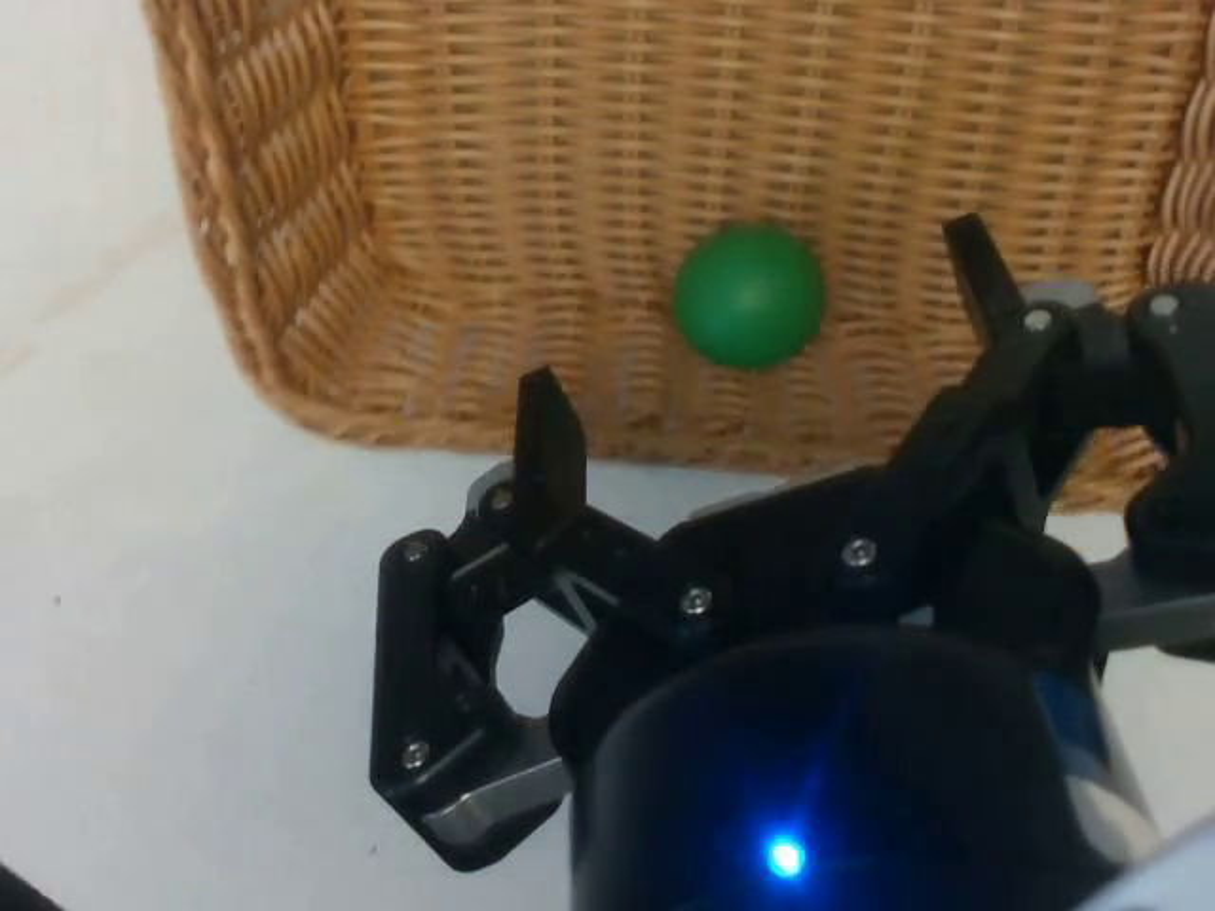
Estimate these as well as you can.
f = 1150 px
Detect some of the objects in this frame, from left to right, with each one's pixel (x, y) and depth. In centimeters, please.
- brown wicker basket: [399, 211]; 35.4 cm
- green ball: [747, 295]; 32.1 cm

